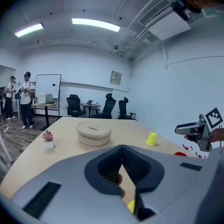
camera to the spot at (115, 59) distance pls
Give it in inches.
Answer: 95.3 in
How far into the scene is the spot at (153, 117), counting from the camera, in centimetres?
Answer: 153.8 cm
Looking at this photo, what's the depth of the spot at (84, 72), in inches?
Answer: 90.0 in
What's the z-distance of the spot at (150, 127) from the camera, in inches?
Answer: 63.8 in
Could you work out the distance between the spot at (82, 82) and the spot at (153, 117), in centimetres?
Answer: 270.7 cm
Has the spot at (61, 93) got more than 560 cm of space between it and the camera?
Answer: no
